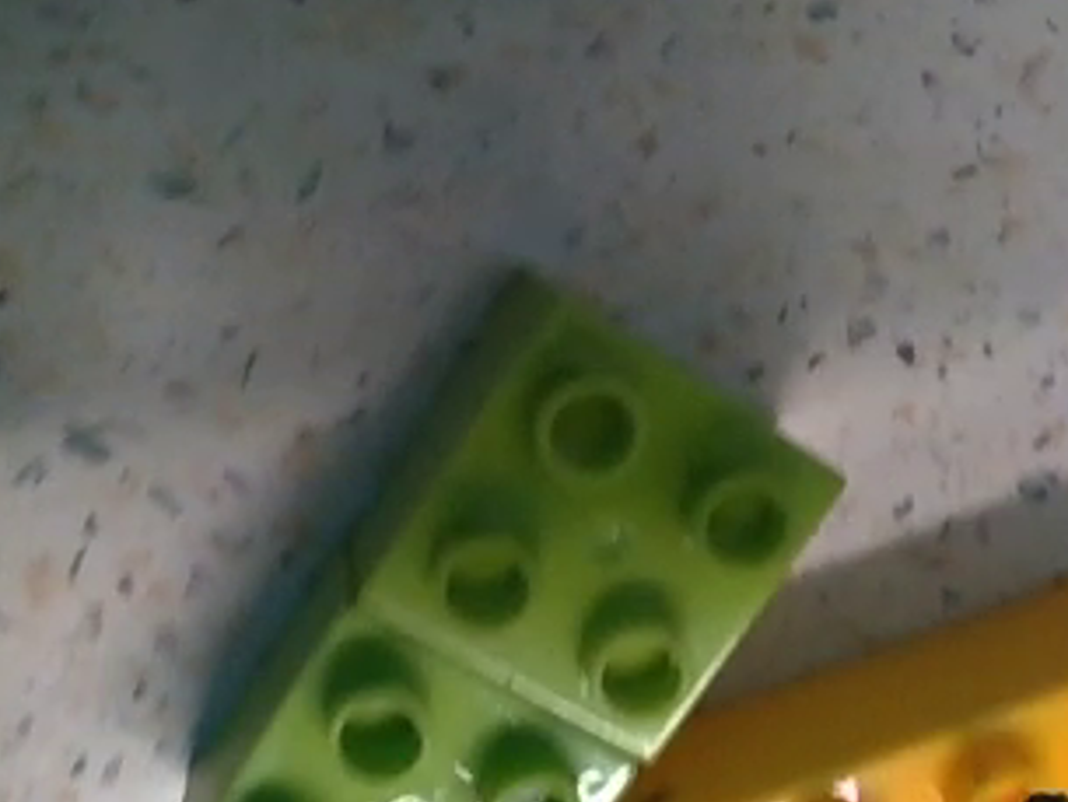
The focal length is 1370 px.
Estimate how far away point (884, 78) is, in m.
0.132
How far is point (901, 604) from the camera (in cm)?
14.4
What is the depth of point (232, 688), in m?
0.138
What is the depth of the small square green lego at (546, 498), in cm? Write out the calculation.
Actual span ≈ 3.4 cm
Opposite edges: (425, 425), (748, 622)
Apparent span = √((748 - 425)² + (622 - 425)²) = 378 px
Depth = focal length × actual span / apparent span = 1370 × 3.4 / 378 = 12.3 cm
